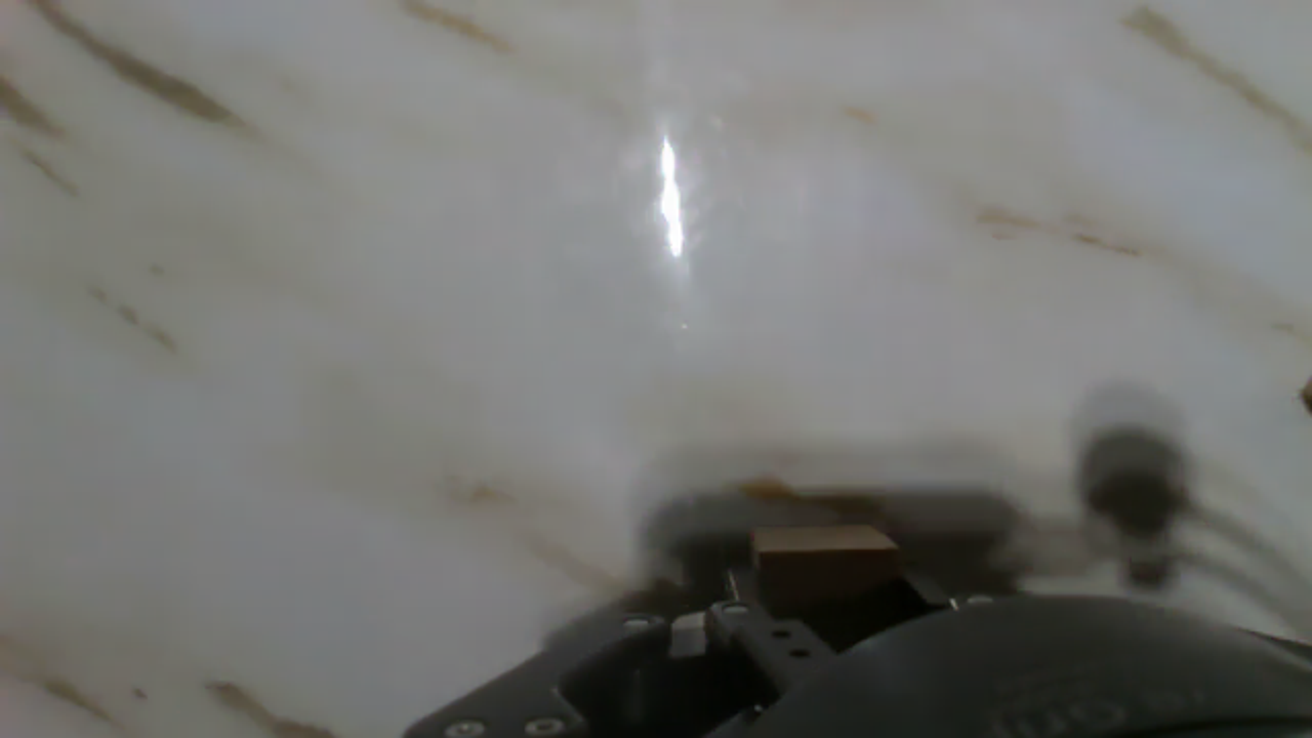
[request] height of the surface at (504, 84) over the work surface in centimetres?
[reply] 0
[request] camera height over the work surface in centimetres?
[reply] 24
